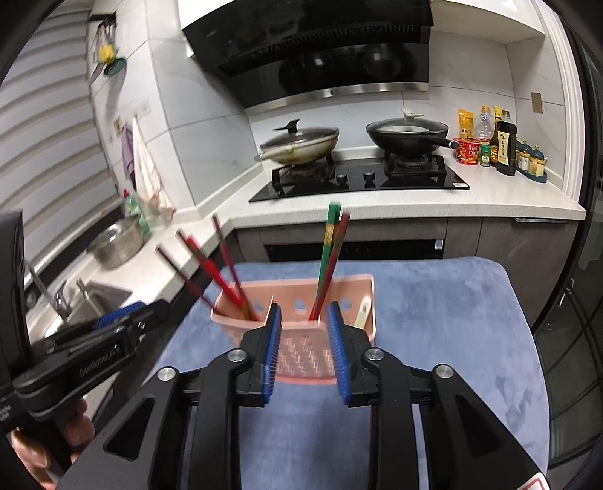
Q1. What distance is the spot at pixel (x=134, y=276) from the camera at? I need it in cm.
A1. 56.6 centimetres

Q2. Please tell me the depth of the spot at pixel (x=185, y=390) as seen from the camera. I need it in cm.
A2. 6.7 centimetres

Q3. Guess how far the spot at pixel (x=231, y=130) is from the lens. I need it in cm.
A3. 95.8 centimetres

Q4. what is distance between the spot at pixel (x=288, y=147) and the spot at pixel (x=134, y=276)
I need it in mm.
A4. 655 millimetres

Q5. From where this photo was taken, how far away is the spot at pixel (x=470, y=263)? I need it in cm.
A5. 40.9 centimetres

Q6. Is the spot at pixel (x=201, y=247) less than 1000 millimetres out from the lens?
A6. yep

